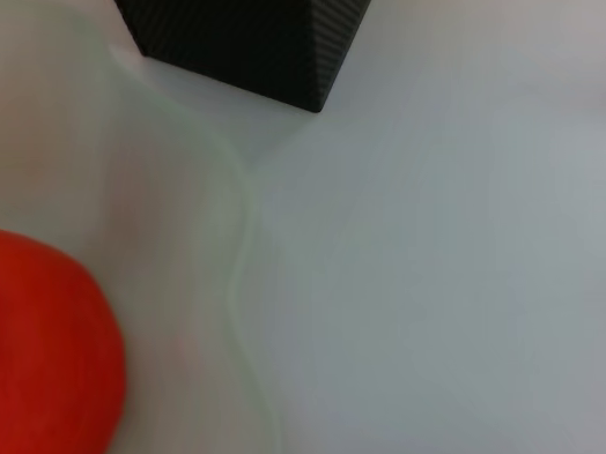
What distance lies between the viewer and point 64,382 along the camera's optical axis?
17.9cm

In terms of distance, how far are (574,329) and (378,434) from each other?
0.066m

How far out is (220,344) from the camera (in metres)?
0.216

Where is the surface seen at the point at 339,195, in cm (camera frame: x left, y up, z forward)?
(-1.2, 1.0, 23.4)

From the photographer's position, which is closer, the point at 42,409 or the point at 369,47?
the point at 42,409

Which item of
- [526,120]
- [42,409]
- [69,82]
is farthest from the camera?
[526,120]

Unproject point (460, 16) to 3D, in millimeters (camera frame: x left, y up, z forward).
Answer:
(-55, 74, 252)

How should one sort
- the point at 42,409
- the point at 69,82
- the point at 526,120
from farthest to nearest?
the point at 526,120
the point at 69,82
the point at 42,409

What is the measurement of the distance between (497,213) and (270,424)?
0.098 m

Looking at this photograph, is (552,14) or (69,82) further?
(552,14)

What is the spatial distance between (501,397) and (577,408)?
2.1 centimetres

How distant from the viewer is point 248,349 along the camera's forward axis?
219 millimetres

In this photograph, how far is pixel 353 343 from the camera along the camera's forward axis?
21.7 cm

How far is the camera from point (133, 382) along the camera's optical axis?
0.213 metres

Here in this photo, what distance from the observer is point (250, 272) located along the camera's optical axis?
227mm

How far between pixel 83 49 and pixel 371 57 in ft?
0.327

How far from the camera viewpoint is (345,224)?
0.755 ft

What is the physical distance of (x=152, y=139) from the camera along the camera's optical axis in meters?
0.198

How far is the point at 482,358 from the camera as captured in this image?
213mm

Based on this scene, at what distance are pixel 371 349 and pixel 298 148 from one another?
0.238 ft

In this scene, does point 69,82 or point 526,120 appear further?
point 526,120

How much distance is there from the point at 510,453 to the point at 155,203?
0.126 metres

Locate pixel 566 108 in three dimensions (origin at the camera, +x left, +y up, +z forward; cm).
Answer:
(-8.6, 3.9, 23.8)
